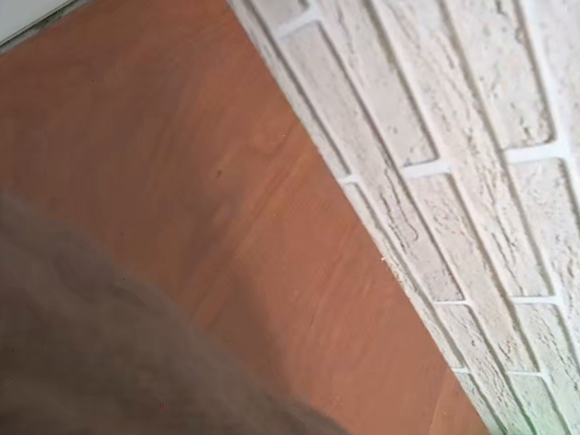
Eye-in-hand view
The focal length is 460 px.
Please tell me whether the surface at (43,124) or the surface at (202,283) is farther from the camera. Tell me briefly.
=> The surface at (202,283) is more distant.
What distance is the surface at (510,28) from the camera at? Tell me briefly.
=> Around 0.267m.
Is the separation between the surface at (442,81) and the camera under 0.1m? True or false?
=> False
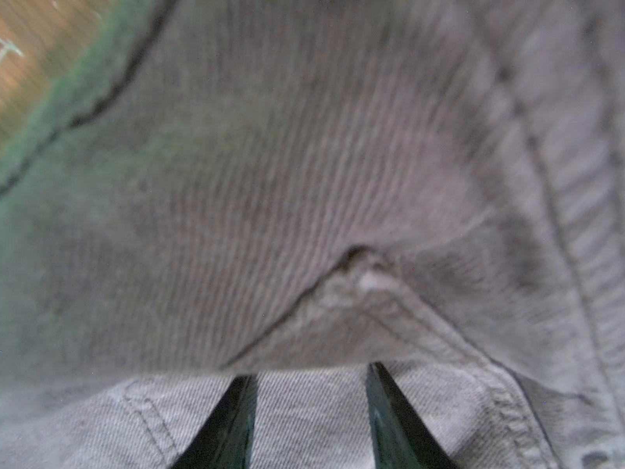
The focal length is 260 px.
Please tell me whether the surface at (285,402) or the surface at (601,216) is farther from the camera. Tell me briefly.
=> The surface at (285,402) is more distant.
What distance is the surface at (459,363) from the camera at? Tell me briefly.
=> Around 0.100m.
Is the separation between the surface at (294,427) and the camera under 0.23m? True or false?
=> True
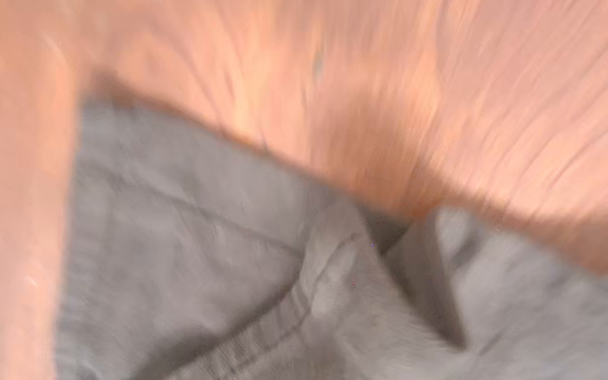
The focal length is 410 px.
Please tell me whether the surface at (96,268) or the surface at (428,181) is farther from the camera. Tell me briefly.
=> The surface at (96,268) is more distant.
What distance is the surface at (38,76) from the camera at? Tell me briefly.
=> Around 0.163m.
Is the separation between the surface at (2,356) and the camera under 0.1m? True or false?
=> False
